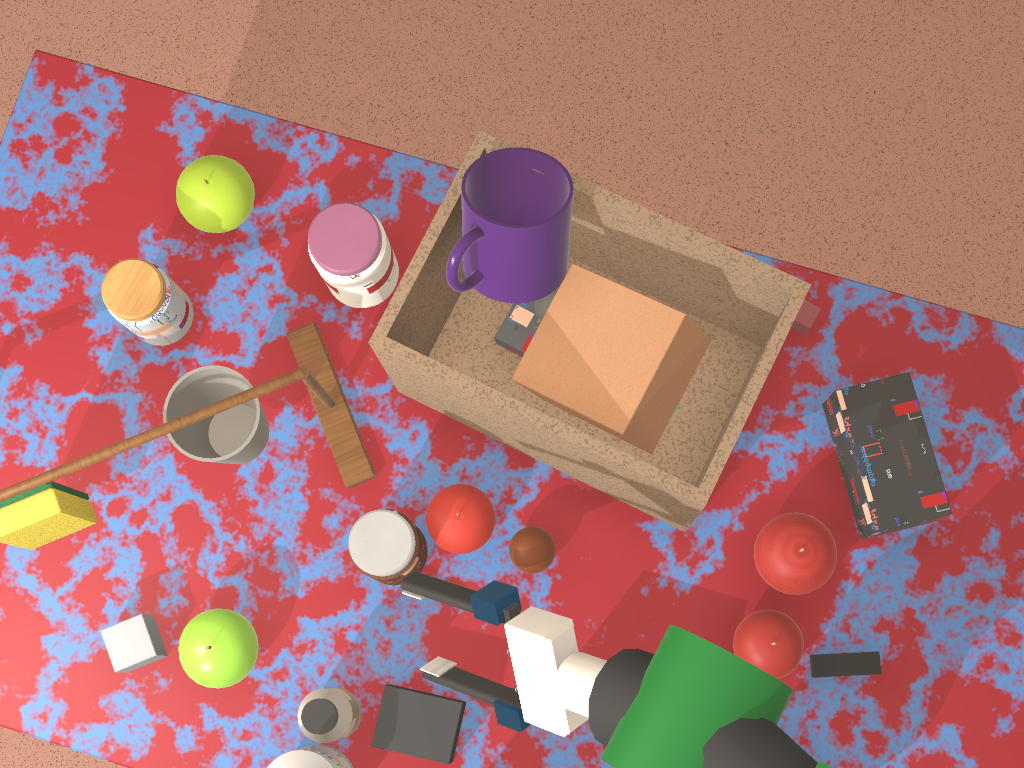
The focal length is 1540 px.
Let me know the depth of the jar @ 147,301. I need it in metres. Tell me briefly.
I'd say 1.38 meters.
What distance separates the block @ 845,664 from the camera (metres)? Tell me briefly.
That's 1.39 meters.
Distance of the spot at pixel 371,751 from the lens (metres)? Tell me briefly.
1.40 meters or so.
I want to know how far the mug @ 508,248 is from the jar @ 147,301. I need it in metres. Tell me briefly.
The distance is about 0.36 meters.
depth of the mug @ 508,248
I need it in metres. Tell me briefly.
The depth is 1.22 meters.
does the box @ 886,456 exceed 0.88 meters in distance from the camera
yes
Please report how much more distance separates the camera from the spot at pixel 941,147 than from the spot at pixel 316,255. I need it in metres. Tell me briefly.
Just about 0.83 meters.
